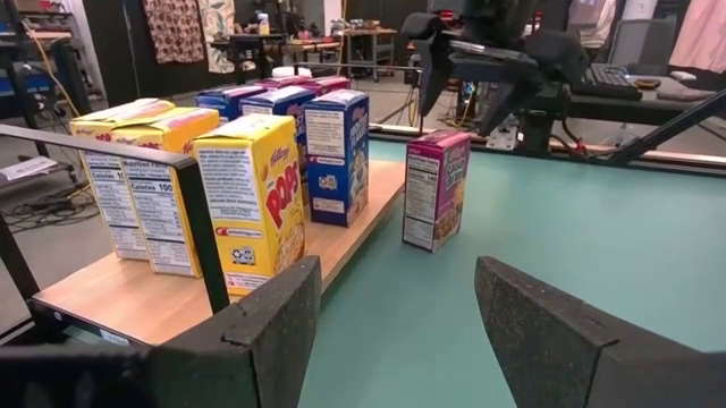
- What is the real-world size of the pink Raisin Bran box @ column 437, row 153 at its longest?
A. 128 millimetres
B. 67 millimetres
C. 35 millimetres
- A. 128 millimetres
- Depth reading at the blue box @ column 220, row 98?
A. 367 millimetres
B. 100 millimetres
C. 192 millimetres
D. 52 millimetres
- A. 367 millimetres
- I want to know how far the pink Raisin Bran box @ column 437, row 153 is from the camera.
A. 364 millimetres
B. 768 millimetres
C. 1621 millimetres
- A. 364 millimetres
